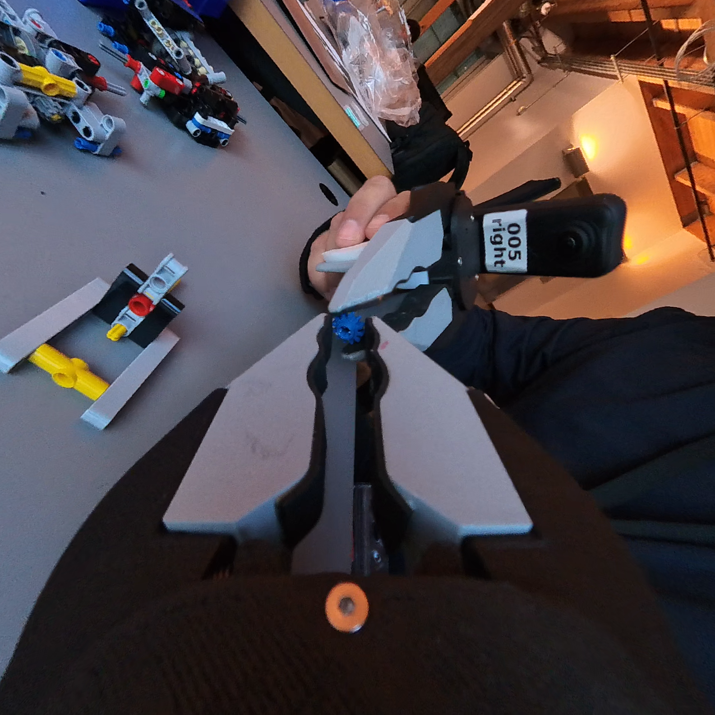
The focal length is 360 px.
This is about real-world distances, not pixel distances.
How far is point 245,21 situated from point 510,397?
0.536 metres

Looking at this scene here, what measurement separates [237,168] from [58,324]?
23.9 cm

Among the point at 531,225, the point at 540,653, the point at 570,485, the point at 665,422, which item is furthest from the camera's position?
the point at 665,422

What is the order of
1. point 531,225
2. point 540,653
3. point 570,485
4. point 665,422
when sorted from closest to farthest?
1. point 540,653
2. point 570,485
3. point 531,225
4. point 665,422

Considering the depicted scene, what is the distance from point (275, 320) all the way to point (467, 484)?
198mm

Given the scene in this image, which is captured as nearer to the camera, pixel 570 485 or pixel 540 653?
pixel 540 653

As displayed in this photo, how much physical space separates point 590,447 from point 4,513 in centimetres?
33.2

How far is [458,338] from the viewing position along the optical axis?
421 mm

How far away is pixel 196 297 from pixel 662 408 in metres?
0.331

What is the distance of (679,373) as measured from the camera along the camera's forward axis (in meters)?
0.293

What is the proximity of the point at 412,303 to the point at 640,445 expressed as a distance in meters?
0.211

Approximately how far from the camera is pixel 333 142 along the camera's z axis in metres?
0.564

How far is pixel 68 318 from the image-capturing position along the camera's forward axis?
0.131 m

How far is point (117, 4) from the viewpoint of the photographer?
0.276 meters

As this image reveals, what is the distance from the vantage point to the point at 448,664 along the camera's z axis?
0.149ft

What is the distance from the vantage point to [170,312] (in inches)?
5.66

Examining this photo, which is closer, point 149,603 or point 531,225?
point 149,603

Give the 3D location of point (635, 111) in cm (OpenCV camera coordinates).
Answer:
(326.7, -290.3, 431.9)

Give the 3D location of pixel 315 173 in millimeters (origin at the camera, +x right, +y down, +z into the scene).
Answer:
(-57, -246, 479)

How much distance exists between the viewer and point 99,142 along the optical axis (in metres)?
0.186

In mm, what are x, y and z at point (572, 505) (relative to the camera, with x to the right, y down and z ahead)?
(40, 27, 68)

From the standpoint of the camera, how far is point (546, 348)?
39.3 cm
